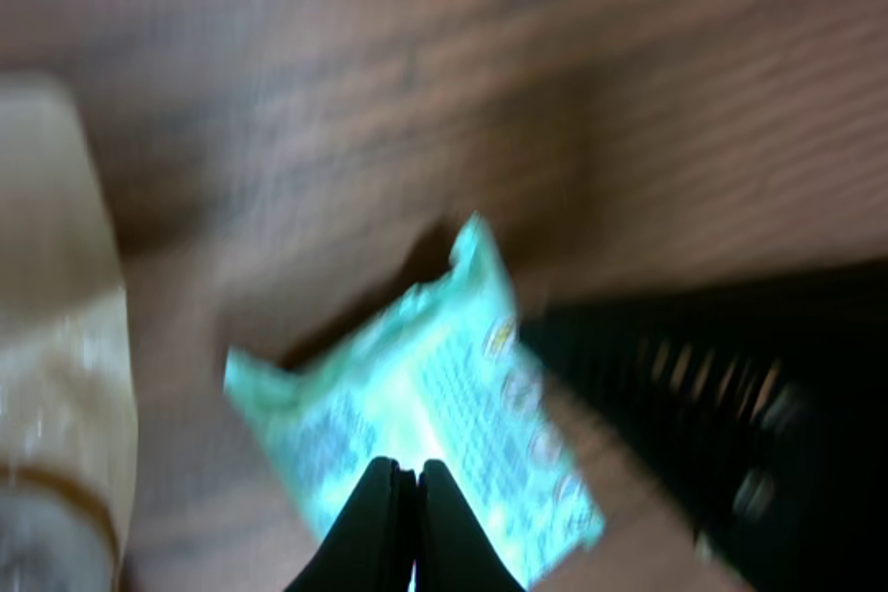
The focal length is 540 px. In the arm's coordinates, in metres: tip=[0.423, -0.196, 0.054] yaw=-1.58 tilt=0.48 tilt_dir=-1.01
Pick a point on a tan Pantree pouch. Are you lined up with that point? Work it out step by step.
Tan Pantree pouch: pixel (5, 408)
Spot straight below the gripper: (330, 396)
Offset right in the image ~ -0.069 m
Offset up in the image ~ 0.007 m (measured parallel to the ground, though from here the point appears below the landing spot)
Image right, in the arm's axes = (cos(yaw), sin(yaw)) = (cos(-1.58), sin(-1.58)) = (-0.009, -1.000)
Image up, in the arm's axes = (-sin(yaw), cos(yaw)) = (1.000, -0.009)
Move = offset right * image right + offset up * image up = -0.069 * (-0.009, -1.000) + 0.007 * (1.000, -0.009) = (0.008, 0.069) m
Target = tip + move = (0.423, -0.196) + (0.008, 0.069) = (0.431, -0.127) m
Length of the move = sqrt(0.008**2 + 0.069**2) = 0.069 m
Lined up (within 0.02 m)? 0.069 >= 0.02, so no
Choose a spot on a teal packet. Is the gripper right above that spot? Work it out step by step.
Teal packet: pixel (423, 392)
Spot straight below the gripper: (330, 396)
Offset right in the image ~ 0.026 m
Offset up in the image ~ -0.003 m
Image right, in the arm's axes = (cos(yaw), sin(yaw)) = (cos(-1.58), sin(-1.58)) = (-0.009, -1.000)
Image up, in the arm's axes = (-sin(yaw), cos(yaw)) = (1.000, -0.009)
Move = offset right * image right + offset up * image up = 0.026 * (-0.009, -1.000) + (-0.003) * (1.000, -0.009) = (-0.003, -0.026) m
Target = tip + move = (0.423, -0.196) + (-0.003, -0.026) = (0.420, -0.222) m
Length of the move = sqrt((-0.003)**2 + (-0.026)**2) = 0.026 m
Lined up (within 0.02 m)? 0.026 >= 0.02, so no
